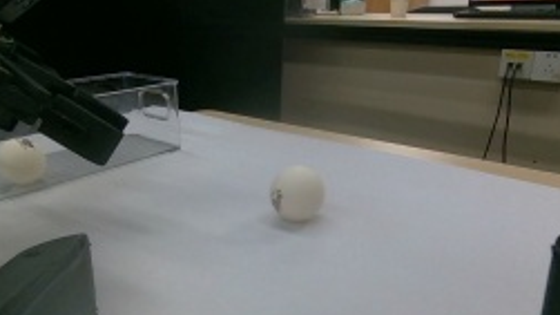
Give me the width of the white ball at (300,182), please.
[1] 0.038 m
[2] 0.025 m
[1]
